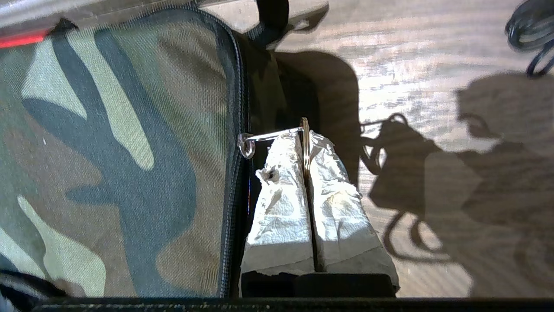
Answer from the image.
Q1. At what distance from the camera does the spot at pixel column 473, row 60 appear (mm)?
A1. Close to 209 mm.

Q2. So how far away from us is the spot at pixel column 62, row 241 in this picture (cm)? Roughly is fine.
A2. Looks like 19 cm.

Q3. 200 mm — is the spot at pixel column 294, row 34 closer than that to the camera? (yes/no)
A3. no

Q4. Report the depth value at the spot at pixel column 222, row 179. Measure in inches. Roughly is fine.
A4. 5 in, roughly.

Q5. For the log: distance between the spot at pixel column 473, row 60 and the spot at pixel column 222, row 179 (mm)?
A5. Around 207 mm.

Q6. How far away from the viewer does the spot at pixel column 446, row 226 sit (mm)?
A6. 233 mm.

